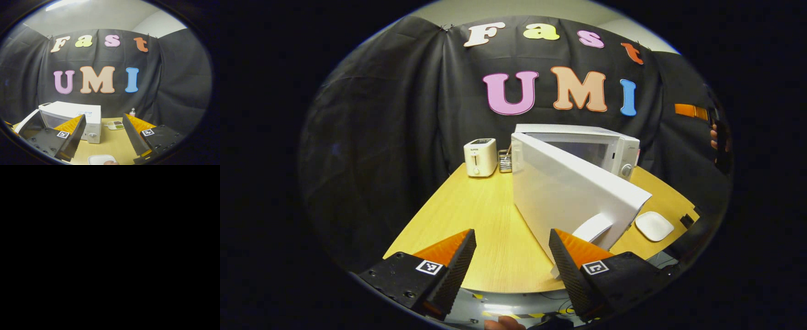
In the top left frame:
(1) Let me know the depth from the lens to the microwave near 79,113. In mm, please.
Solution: 391 millimeters.
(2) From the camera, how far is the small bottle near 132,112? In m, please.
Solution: 0.666 meters.
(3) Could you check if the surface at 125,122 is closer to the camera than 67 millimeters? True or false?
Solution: False.
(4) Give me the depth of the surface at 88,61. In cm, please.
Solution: 74.3 centimeters.
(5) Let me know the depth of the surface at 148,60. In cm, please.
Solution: 83.0 centimeters.
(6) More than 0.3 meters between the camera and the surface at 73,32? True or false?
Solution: True.
